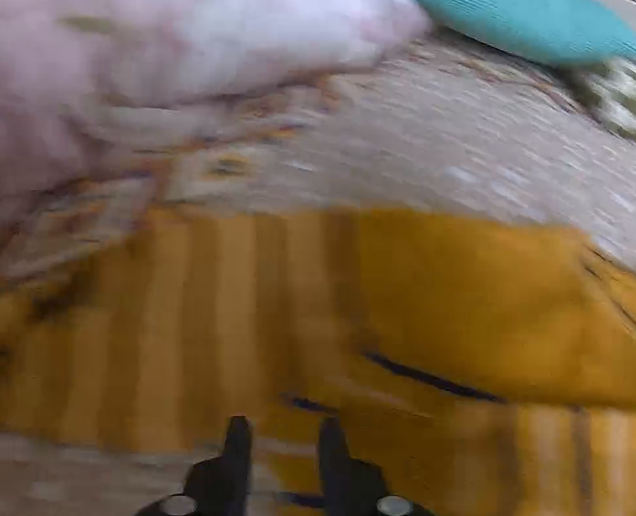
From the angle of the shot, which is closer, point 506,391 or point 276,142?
point 506,391

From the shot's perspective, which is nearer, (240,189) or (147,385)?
(147,385)

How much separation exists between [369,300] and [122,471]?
0.156 m

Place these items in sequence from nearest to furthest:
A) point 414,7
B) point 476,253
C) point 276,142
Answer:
1. point 476,253
2. point 276,142
3. point 414,7

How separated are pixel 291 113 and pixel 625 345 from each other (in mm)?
403

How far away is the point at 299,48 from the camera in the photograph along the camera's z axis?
1.444 ft

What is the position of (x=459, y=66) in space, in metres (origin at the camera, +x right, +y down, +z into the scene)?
(0.247, -0.338, 0.610)

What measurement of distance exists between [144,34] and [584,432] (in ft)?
1.427

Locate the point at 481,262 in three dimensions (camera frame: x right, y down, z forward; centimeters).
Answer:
(10.1, 0.0, 23.5)

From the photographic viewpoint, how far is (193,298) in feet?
0.720

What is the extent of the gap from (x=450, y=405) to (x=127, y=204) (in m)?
0.299

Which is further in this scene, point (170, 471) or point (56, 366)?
point (56, 366)

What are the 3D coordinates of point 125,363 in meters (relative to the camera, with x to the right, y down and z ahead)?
(-0.102, 0.054, 0.189)

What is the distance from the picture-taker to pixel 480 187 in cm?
31.7

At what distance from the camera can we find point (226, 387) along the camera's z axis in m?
0.181

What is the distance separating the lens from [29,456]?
155 mm

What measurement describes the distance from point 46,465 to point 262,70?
1.439 ft

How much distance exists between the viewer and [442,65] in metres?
0.607

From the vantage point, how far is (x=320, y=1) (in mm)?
421

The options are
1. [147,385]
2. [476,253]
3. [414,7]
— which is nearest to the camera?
[147,385]

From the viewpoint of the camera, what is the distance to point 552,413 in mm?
162

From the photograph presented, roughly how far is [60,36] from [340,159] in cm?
27.3

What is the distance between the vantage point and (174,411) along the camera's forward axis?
174 millimetres
